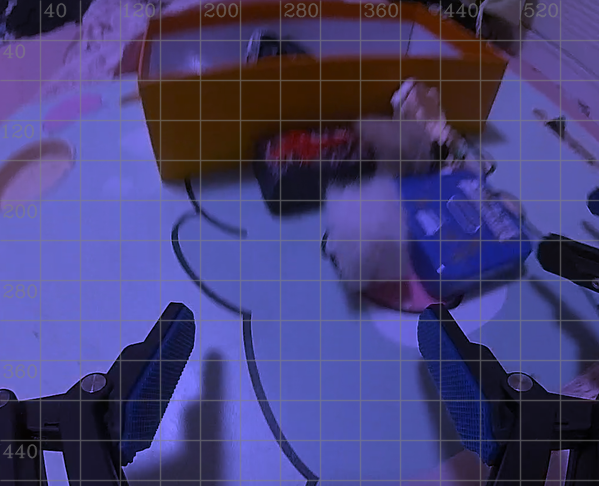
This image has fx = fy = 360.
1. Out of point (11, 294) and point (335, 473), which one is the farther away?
Point (11, 294).
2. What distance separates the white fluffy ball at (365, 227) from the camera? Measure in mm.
About 128 mm.
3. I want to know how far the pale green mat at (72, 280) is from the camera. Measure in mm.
About 144 mm.
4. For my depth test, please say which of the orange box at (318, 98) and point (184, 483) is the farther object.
The orange box at (318, 98).
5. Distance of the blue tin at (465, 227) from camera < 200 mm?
Yes.
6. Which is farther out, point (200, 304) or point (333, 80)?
Point (333, 80).
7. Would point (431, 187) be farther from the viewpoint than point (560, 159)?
No.
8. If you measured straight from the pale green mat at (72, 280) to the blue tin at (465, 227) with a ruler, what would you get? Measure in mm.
About 182 mm.
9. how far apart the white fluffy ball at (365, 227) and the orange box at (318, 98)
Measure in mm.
About 90 mm.
